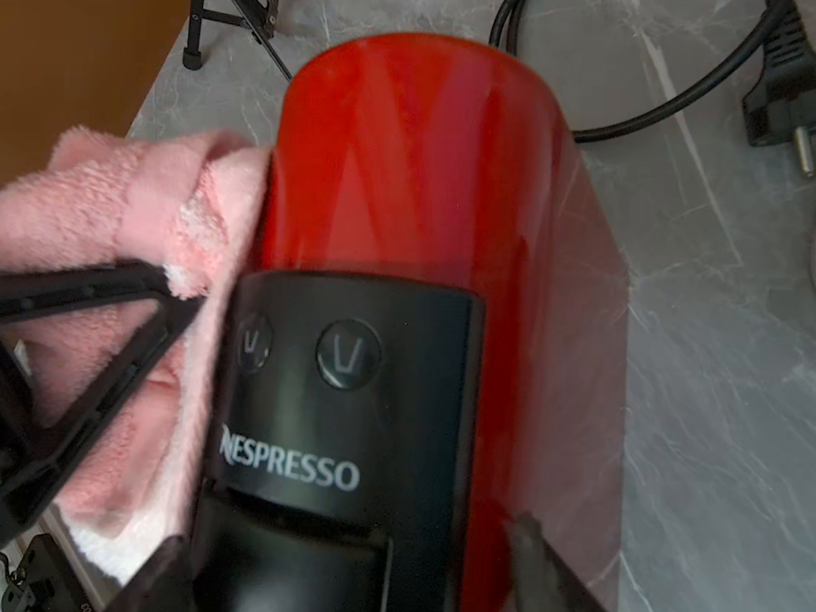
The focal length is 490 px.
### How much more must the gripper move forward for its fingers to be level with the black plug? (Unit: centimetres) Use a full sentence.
The approach depth from the fingertips to the black plug is about 16.1 cm.

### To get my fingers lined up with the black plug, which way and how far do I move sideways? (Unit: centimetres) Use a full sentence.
The left/right displacement of the black plug relative to the tool tip is 19.1 cm right.

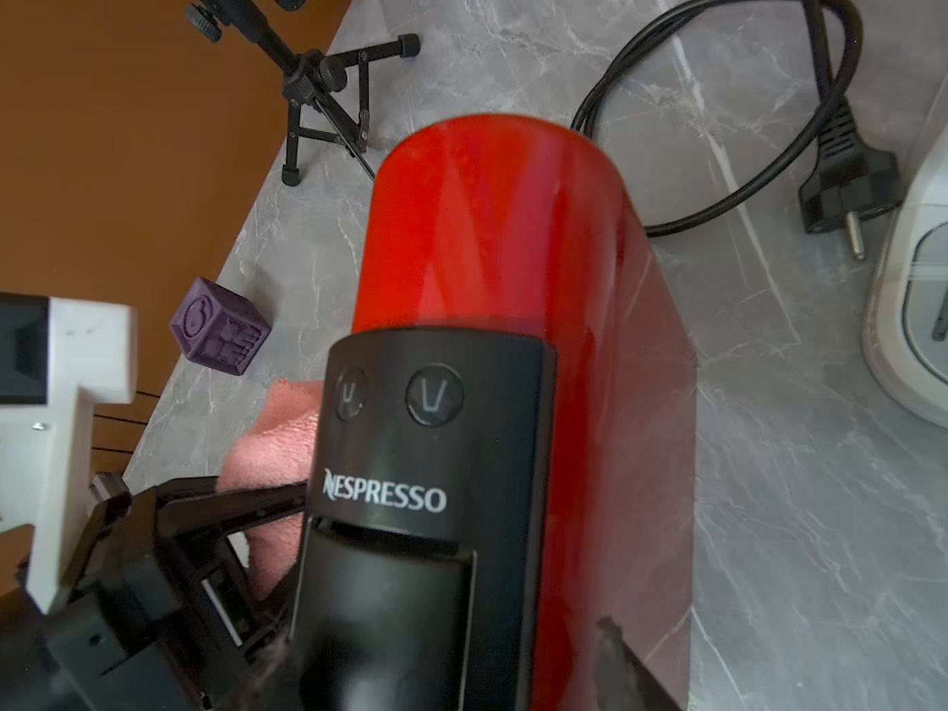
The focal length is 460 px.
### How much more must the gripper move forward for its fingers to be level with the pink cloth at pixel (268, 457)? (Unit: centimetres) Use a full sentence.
The approach depth from the fingertips to the pink cloth is about 8.5 cm.

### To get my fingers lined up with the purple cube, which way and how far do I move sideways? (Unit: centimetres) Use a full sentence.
The left/right displacement of the purple cube relative to the tool tip is 20.6 cm left.

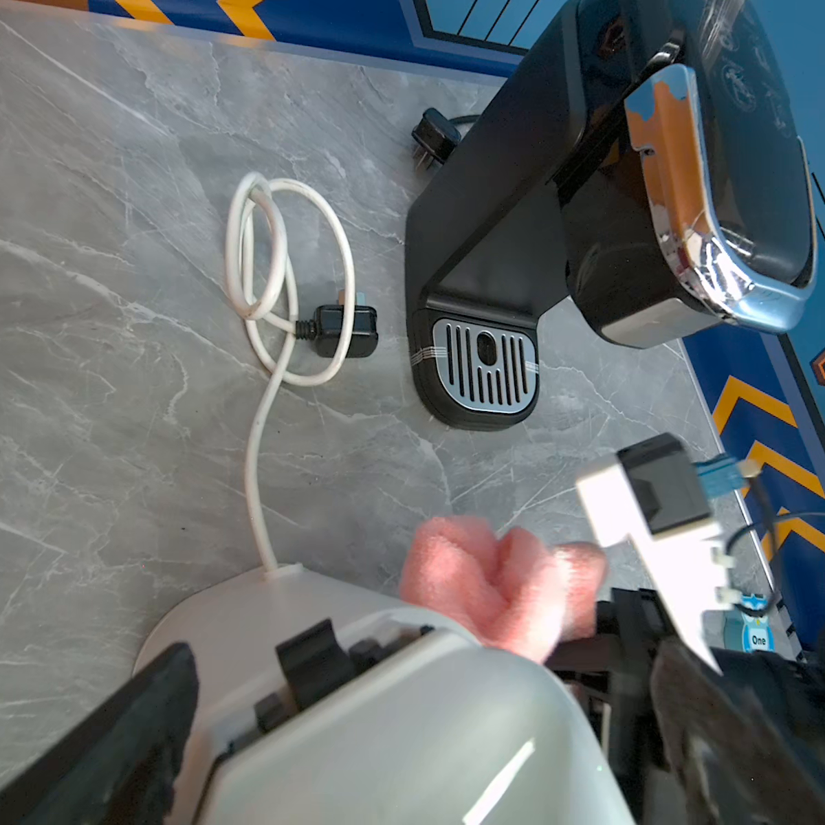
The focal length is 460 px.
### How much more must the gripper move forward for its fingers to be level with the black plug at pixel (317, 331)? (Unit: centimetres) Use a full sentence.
The approach depth from the fingertips to the black plug at pixel (317, 331) is about 24.2 cm.

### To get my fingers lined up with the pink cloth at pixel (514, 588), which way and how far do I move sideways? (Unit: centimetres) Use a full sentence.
The left/right displacement of the pink cloth relative to the tool tip is 3.9 cm right.

